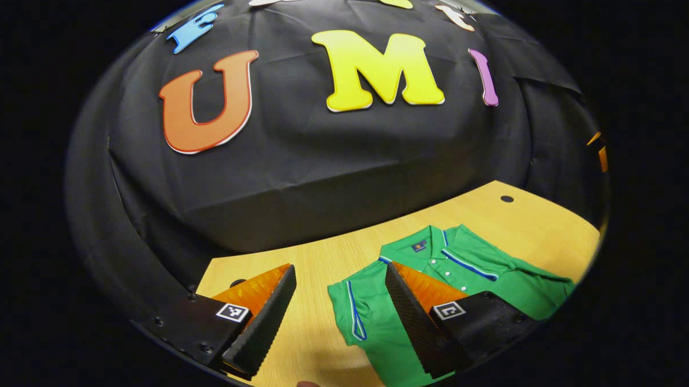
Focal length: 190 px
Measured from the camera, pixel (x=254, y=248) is 43.3 cm away.
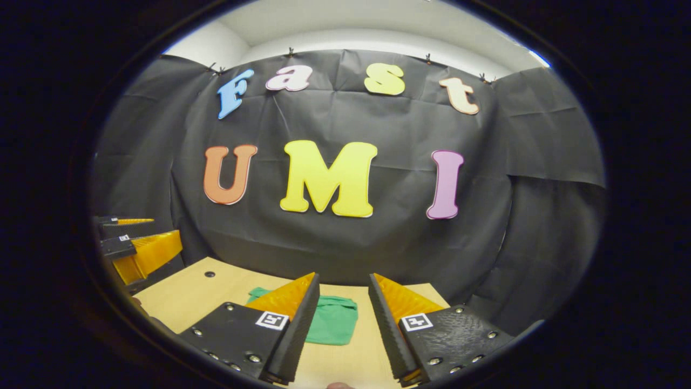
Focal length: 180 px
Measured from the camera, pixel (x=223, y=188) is 62.3 cm away.
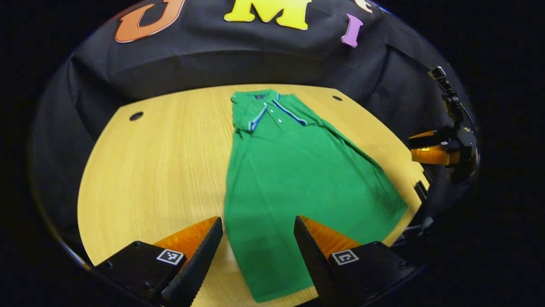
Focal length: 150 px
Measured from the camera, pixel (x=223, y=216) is 18.3 cm away.
